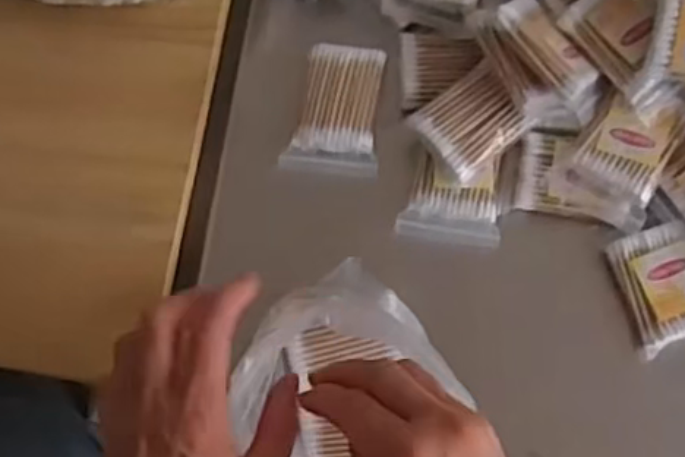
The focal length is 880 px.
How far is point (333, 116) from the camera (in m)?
0.59
